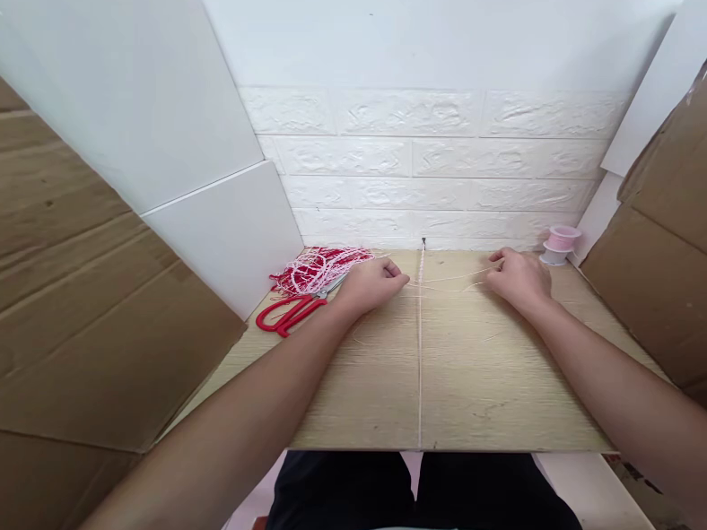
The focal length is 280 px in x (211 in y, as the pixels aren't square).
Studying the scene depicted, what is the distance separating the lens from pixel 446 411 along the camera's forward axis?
0.946 ft

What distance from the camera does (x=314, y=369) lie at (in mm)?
321

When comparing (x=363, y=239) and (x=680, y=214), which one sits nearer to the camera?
(x=680, y=214)

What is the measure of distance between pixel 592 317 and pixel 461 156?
0.371 meters

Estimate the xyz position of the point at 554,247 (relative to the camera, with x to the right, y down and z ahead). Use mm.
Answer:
(360, -42, 442)

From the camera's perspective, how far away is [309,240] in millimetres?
601

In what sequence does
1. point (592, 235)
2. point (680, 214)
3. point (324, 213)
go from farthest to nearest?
point (324, 213)
point (592, 235)
point (680, 214)

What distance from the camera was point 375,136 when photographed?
39.8cm

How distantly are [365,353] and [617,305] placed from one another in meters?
0.362

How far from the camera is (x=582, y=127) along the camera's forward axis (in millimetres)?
314

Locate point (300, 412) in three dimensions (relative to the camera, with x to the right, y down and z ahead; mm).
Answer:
(-47, 185, 302)

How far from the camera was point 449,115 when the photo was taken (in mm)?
349

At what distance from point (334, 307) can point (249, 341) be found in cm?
14.1

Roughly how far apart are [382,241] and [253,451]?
41.9cm

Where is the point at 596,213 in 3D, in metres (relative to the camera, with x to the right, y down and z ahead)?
(0.387, -0.109, 0.372)

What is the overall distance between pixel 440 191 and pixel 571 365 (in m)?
0.365

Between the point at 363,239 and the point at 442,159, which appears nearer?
the point at 442,159

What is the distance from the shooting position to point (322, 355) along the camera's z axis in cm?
33.2

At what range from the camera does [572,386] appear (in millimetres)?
260

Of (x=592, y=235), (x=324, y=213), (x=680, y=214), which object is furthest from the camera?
(x=324, y=213)

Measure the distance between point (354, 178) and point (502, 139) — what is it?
0.784 feet

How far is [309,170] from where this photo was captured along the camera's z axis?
470 millimetres

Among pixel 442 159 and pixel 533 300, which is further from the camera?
pixel 442 159
